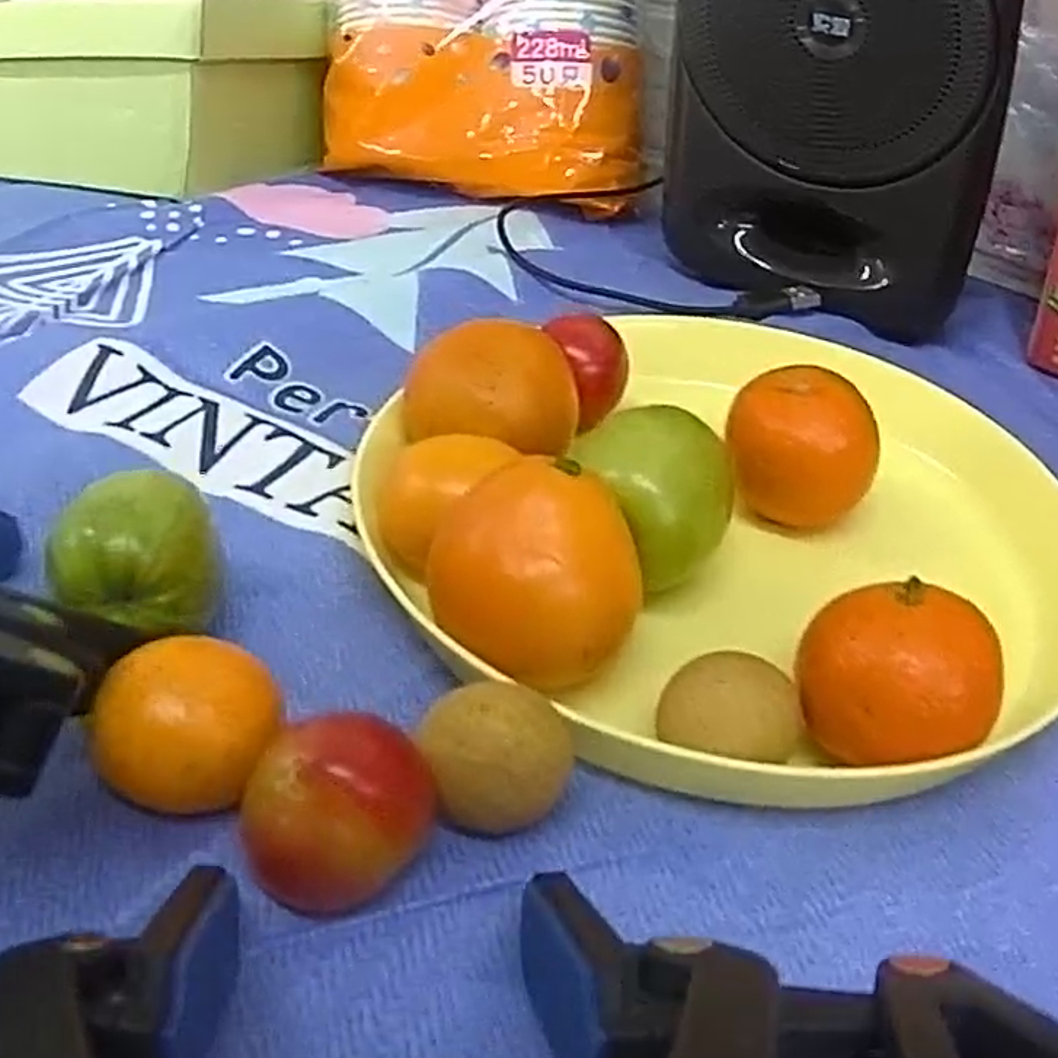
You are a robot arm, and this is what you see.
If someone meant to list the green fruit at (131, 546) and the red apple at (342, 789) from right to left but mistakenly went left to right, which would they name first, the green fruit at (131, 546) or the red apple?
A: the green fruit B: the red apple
A
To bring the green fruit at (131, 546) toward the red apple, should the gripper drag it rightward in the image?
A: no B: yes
B
